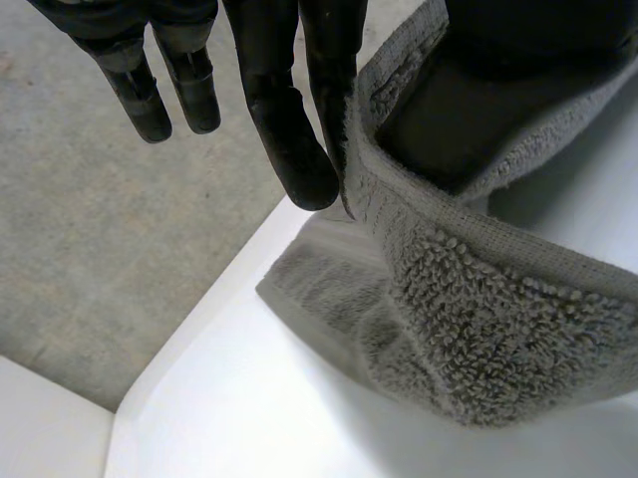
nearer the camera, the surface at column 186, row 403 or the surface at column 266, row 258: the surface at column 186, row 403
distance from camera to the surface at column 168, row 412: 16.5in
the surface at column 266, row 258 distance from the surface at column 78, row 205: 11.6in
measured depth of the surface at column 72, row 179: 22.0in
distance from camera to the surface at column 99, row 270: 23.1in
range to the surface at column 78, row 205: 22.3in
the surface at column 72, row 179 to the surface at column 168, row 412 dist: 14.3in
